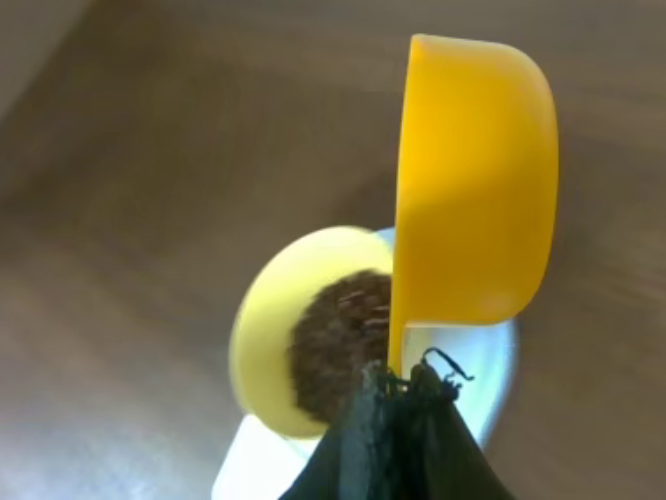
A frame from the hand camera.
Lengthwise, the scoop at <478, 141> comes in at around 55 mm.
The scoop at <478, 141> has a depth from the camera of 101 mm.
